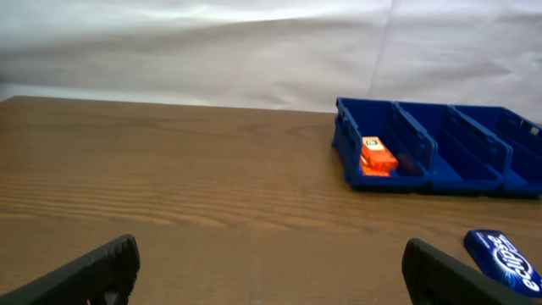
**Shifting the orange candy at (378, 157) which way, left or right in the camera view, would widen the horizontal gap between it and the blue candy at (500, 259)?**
left

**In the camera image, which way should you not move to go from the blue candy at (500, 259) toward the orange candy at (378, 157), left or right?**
right

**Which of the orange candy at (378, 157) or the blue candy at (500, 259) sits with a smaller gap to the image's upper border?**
the orange candy

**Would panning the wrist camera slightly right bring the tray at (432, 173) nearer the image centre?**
yes

